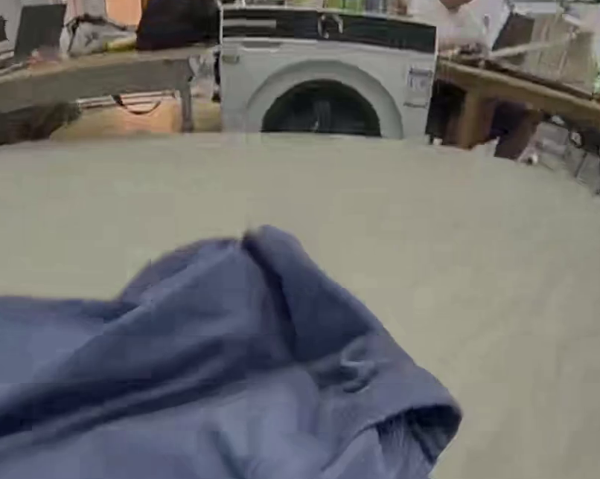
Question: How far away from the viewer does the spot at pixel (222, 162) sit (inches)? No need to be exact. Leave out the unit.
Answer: 28

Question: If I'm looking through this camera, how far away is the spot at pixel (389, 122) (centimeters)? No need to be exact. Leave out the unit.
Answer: 119

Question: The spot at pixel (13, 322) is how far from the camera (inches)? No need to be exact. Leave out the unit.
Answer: 11

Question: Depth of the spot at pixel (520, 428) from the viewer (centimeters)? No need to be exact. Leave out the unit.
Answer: 26

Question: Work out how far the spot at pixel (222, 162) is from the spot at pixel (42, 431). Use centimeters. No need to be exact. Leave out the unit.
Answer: 58

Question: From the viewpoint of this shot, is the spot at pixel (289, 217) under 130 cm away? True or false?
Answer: true

